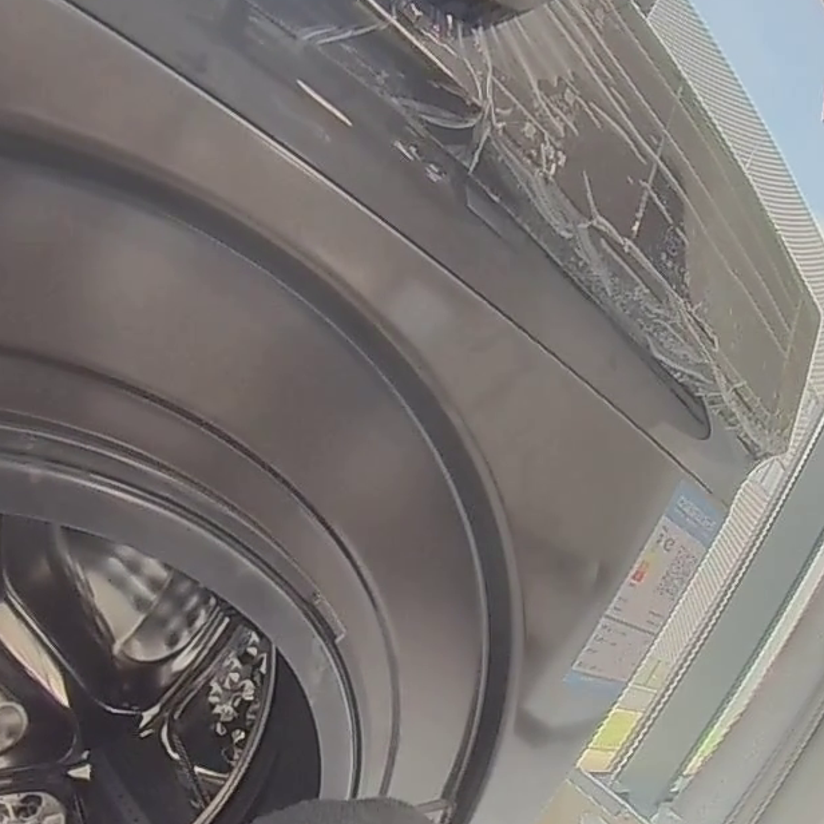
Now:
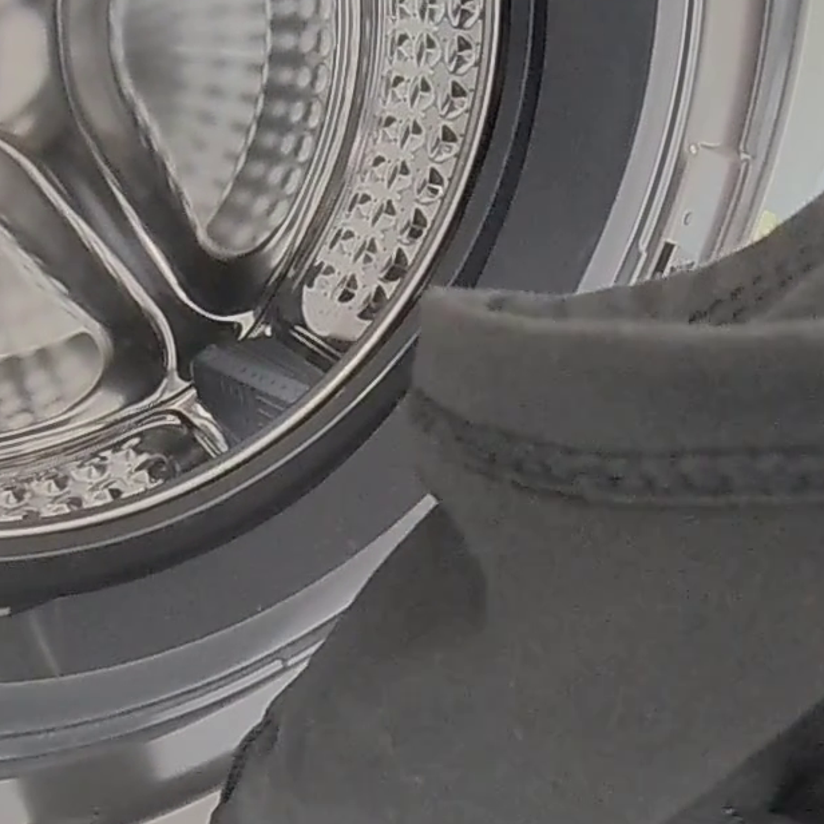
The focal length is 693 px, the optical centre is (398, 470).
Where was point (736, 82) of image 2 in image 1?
[437, 766]
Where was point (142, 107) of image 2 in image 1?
[73, 562]
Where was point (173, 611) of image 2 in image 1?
out of view
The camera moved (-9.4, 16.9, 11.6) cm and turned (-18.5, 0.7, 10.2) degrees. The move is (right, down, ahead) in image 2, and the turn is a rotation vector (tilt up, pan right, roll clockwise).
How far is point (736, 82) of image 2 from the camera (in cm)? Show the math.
In image 1: (437, 766)
Lens distortion: too large to triangulate
Depth: about 21.6 cm
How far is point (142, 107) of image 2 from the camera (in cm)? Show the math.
In image 1: (73, 562)
Lens distortion: too large to triangulate
Depth: about 36.8 cm
